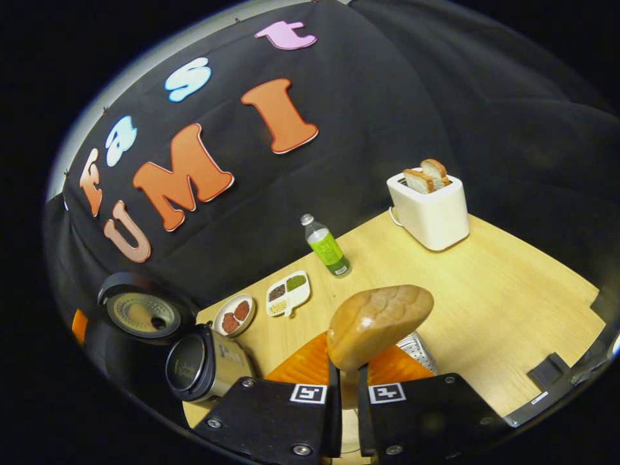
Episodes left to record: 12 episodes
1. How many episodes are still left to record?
There are 12 episodes left to record.
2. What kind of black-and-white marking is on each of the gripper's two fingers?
a square fiducial marker
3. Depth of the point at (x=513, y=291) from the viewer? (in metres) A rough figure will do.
About 0.21 m.
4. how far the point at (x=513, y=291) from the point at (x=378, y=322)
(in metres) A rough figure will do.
approx 0.36 m
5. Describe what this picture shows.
A fisheye view shows a gripper holding a bread roll over a light wooden table with a toaster, a bottle and small dishes of food, in front of a black curtain with colourful letters on it.
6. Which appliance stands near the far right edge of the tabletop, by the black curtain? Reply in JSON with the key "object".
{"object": "toaster"}
